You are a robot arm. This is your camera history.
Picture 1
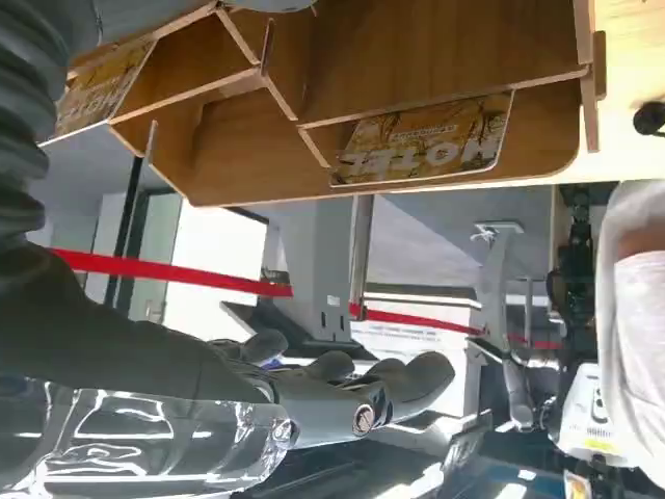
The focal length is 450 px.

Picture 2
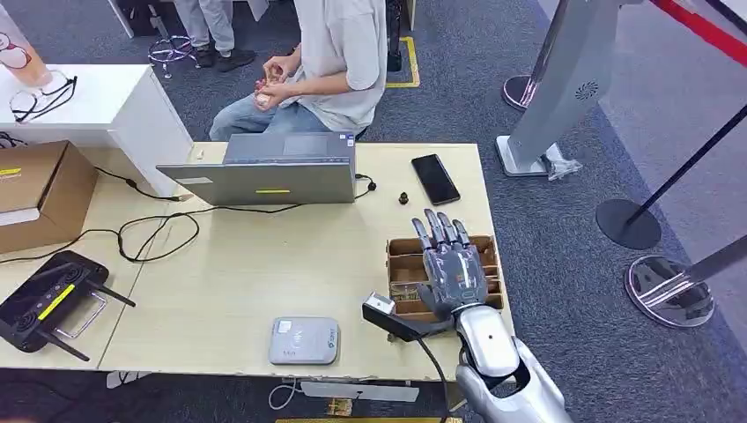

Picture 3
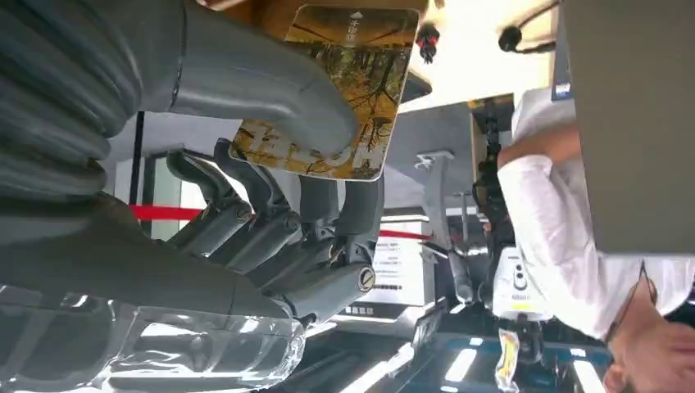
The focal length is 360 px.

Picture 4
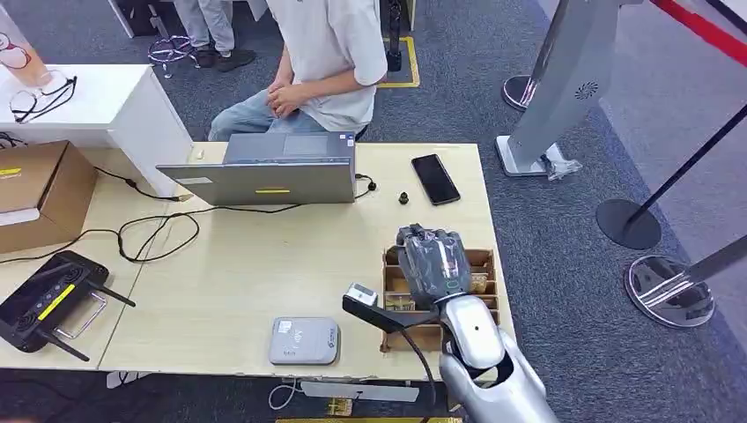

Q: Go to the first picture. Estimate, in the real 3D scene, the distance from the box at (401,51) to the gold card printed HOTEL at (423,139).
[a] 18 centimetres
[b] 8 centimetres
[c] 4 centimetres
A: c
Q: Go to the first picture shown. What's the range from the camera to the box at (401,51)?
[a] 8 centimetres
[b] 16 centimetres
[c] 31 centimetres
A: b
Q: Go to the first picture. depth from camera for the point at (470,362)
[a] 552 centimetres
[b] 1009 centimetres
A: a
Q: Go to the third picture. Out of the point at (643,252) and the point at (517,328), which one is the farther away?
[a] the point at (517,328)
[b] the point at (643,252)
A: a
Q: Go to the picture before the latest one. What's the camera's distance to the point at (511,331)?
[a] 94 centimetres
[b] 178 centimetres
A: b
